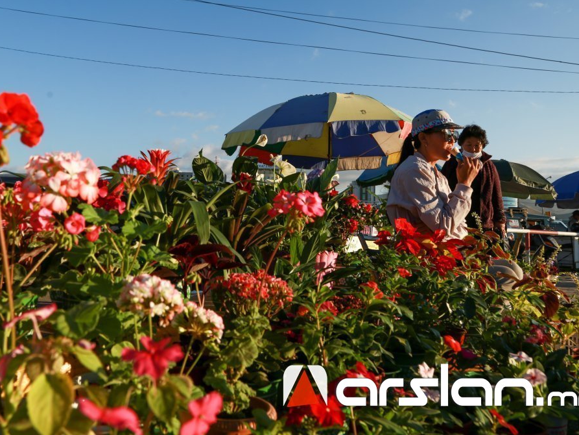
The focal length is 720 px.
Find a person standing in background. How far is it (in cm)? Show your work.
Location: (481, 182)
Opposite edges: (465, 126), (502, 237)
Span in pixels = √((502 - 465)² + (237 - 126)²) = 117 px
Physical span ≈ 76.4 cm
Depth = focal length · physical span / span in pixels = 720 · 76.4 / 117 = 470.2 cm
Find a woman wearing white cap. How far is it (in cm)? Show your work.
Location: (434, 188)
Opposite edges: (412, 119), (500, 287)
Span in pixels = √((500 - 412)² + (287 - 119)²) = 190 px
Physical span ≈ 92.3 cm
Depth = focal length · physical span / span in pixels = 720 · 92.3 / 190 = 349.8 cm
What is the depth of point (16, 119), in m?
1.721
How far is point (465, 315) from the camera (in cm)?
250.2
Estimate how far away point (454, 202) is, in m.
3.406
